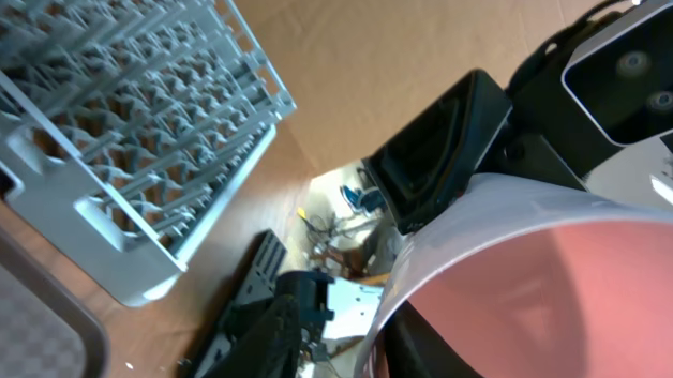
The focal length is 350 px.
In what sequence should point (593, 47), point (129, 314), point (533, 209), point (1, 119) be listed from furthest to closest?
point (129, 314) → point (1, 119) → point (593, 47) → point (533, 209)

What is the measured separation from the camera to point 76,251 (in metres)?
0.341

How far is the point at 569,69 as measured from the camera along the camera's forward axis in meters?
0.140

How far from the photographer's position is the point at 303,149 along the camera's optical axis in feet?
3.111

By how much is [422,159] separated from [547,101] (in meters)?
0.060

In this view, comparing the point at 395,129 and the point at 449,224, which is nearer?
the point at 449,224

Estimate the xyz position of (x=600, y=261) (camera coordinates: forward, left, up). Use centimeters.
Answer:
(9.8, -7.5, -2.1)

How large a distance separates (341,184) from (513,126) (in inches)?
127.13

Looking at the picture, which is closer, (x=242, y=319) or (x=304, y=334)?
(x=304, y=334)

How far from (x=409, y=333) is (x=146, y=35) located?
2.017 feet

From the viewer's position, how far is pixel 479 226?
2.89 inches

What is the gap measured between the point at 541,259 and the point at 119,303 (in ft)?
1.358

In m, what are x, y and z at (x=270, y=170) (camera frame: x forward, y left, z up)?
(0.761, 0.144, 0.040)

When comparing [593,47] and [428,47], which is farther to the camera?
[428,47]

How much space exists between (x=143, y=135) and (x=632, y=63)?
512 millimetres

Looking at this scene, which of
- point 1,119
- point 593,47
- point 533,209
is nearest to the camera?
point 533,209

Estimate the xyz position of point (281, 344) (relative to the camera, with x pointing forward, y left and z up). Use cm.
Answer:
(7.5, 1.2, -3.3)

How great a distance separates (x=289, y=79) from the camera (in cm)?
85.2

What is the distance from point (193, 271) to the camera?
48.1 cm

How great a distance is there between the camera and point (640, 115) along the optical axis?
5.22 inches

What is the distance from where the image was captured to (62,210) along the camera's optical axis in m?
0.316

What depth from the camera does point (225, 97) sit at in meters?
0.662

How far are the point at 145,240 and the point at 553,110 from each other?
0.341 meters
